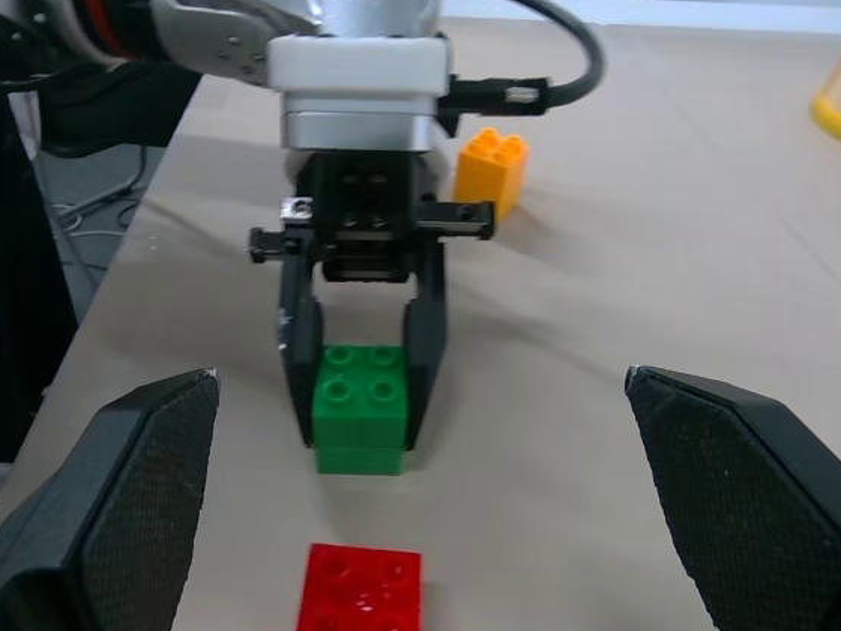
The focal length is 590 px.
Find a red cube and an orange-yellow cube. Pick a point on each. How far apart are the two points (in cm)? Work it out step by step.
Red cube: at (361, 615), depth: about 15.3 cm
Orange-yellow cube: at (490, 172), depth: about 31.8 cm
Difference across the image: about 17.2 cm
Depth difference = 31.8 - 15.3 = 16.5 cm
Total distance = sqrt(difference across the image^2 + depth difference^2) = sqrt(17.2^2 + 16.5^2) = 23.8 cm
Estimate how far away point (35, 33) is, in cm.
25.8
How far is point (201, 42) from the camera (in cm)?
23.5
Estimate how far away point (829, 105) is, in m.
0.449
